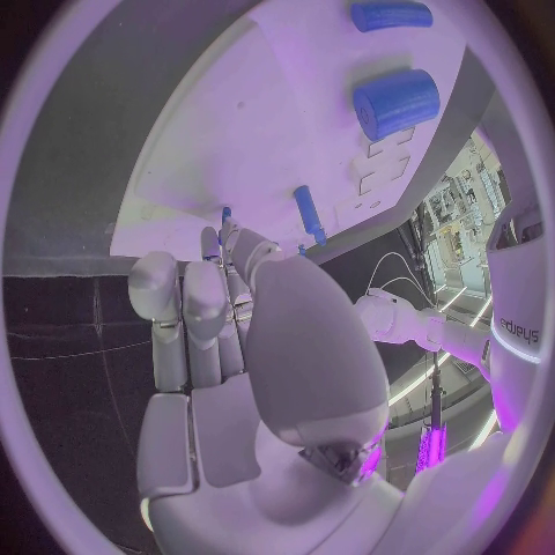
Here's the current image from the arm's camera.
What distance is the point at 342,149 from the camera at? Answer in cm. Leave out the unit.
12.3
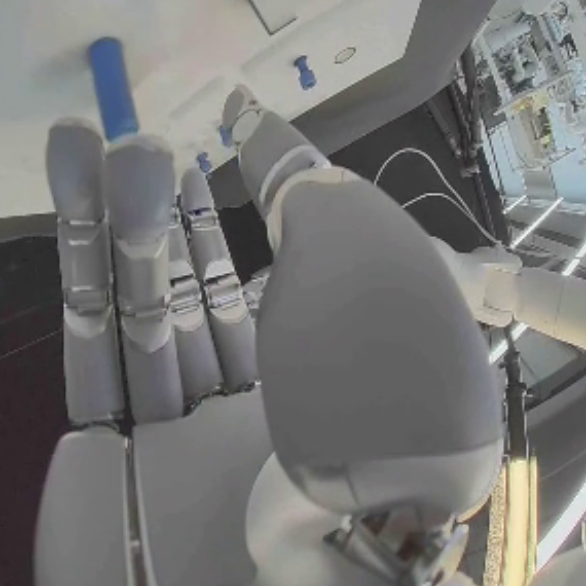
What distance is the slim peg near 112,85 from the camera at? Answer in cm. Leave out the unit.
8.6
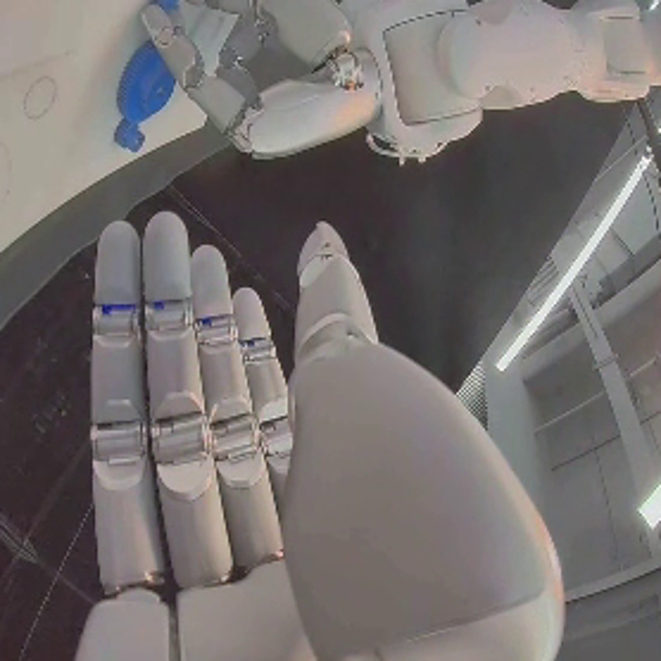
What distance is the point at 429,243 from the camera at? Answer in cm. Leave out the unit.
107.5
